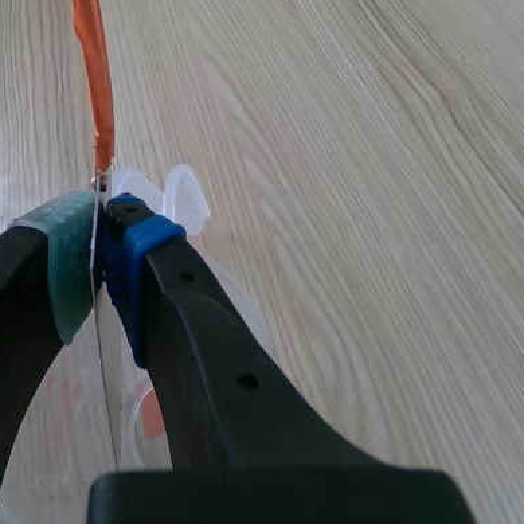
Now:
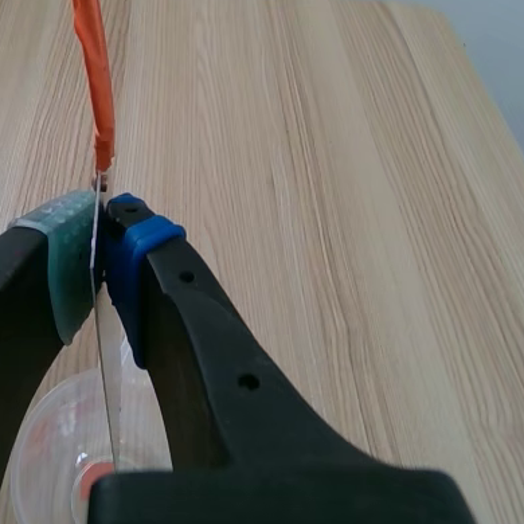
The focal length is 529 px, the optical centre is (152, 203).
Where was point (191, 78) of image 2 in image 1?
out of view
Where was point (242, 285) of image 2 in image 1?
[272, 104]
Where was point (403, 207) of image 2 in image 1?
out of view
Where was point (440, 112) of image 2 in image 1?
out of view
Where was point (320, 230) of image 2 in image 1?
out of view
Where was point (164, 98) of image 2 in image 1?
out of view
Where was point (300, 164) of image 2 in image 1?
out of view
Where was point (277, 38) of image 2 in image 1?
out of view
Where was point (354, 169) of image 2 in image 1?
out of view
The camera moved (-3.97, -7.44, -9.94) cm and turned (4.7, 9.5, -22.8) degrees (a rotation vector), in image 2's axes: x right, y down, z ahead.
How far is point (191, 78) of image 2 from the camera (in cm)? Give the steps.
In image 1: out of view, so can't triangulate
Depth: about 55.7 cm
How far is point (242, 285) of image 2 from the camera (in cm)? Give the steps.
In image 1: (272, 104)
Lens distortion: small
Corrected for the turn = (272, 104) rotated by (-4.7, -9.5, 22.8) degrees = (203, 185)
Disparity in y = 185 - 285 = -100 px
Pixels from centre = 185 - 203 = -18 px
Depth = (focal length * move down - pixels from centre * move ahead) / disparity = (529 * (-7.44) - (-18) * (-9.94)) / (-100) = (-3935.76 - 178.92) / (-100) = -4114.68 / (-100) = 41.1 cm
